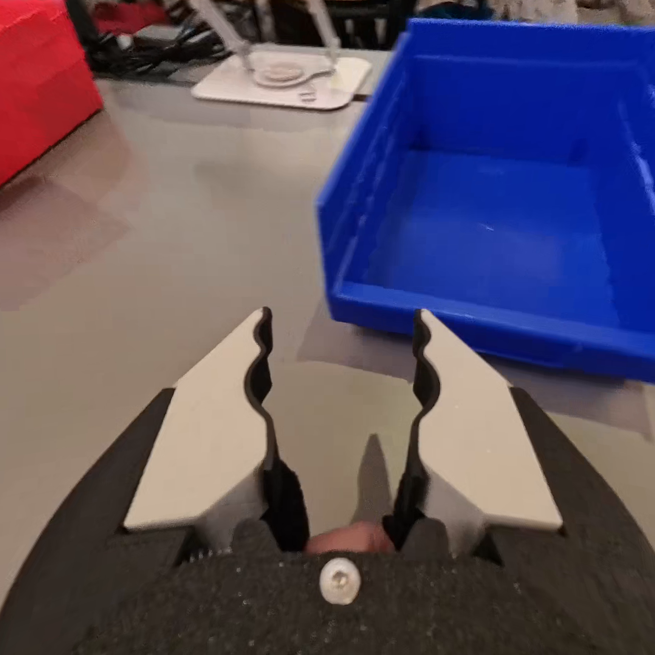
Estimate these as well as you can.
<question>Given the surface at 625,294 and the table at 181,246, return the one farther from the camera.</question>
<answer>The table at 181,246</answer>
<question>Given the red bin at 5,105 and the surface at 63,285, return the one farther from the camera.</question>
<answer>The red bin at 5,105</answer>
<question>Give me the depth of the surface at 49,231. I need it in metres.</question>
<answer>0.346 metres</answer>
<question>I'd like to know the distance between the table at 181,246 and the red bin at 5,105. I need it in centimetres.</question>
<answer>25.8 centimetres</answer>
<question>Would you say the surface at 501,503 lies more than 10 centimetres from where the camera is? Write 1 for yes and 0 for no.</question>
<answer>0</answer>
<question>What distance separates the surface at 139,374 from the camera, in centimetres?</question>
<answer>24.2 centimetres</answer>
